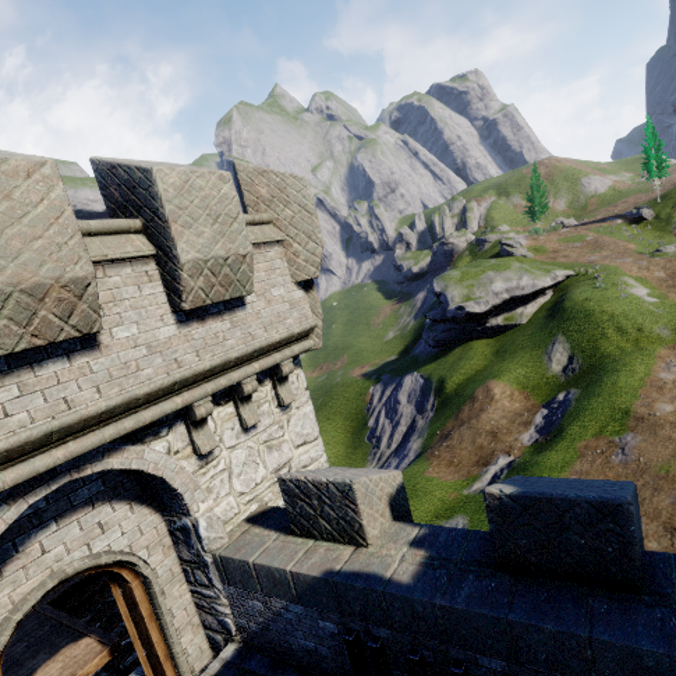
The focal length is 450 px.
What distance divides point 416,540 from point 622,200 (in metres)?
78.8

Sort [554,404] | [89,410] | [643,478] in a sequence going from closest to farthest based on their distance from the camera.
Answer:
[89,410], [643,478], [554,404]

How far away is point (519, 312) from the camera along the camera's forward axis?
44472 mm

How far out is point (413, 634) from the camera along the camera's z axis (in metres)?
4.84

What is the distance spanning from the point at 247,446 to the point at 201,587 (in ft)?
7.51

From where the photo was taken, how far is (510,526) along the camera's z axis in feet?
15.0

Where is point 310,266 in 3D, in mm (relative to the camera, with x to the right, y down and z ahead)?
(-512, -1313, 8465)

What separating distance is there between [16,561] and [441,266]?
69.9 m

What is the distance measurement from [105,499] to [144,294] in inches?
118

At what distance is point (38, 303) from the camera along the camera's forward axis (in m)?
4.51

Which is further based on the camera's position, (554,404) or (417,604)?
(554,404)

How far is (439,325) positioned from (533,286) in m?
11.2

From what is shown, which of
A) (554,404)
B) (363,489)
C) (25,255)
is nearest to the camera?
(25,255)

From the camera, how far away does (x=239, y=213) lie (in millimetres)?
6802

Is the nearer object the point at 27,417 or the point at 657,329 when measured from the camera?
the point at 27,417

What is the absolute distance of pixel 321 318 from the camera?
884 centimetres

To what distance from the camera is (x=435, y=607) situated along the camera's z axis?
456 centimetres

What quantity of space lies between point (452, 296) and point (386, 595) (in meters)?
42.7

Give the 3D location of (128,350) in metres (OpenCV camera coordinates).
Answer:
(-2.61, 0.17, 5.66)

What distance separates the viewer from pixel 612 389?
28431 millimetres

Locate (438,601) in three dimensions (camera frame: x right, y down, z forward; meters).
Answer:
(1.07, 2.80, 4.55)

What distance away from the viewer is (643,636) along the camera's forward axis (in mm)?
3592

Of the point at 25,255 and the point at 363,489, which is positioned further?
the point at 363,489
